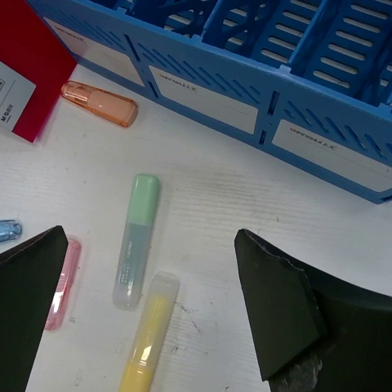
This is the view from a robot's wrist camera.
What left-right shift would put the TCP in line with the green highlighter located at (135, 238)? 1.8 centimetres to the left.
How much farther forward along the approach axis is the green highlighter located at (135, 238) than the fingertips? 7.1 centimetres.
